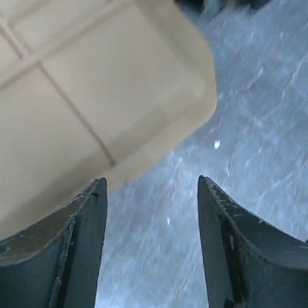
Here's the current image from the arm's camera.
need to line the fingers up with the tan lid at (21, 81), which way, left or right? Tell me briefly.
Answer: My answer: left.
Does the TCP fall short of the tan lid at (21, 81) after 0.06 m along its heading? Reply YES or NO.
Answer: NO
